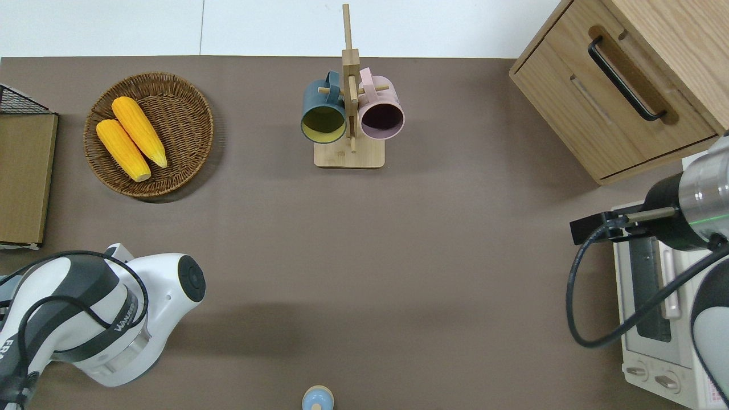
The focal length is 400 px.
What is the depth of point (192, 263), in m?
0.559
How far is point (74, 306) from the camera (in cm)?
41.4
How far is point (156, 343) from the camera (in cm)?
50.1
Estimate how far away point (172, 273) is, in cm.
52.6
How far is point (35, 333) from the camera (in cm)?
38.3
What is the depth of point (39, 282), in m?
0.416
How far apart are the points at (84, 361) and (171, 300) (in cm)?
10.9
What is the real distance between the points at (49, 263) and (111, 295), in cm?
7.1
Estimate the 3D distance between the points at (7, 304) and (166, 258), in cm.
25.1
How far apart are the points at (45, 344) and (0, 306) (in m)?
0.257
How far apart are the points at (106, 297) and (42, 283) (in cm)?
6.0
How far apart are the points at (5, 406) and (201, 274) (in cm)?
25.5
